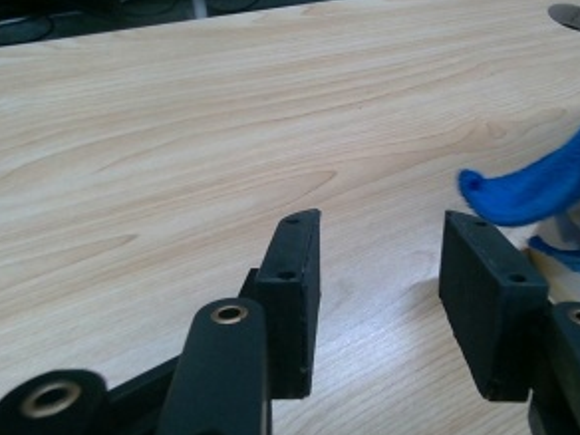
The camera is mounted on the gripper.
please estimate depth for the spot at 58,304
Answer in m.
Looks like 0.178 m.
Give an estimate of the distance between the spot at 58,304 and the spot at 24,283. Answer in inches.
Best guess: 0.7 in.
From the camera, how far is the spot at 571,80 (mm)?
The spot at 571,80 sits about 280 mm away.
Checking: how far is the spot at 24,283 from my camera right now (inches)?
7.2 in or so.
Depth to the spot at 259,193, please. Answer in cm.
Looks like 21.4 cm.
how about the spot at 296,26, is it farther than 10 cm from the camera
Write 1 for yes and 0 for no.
1
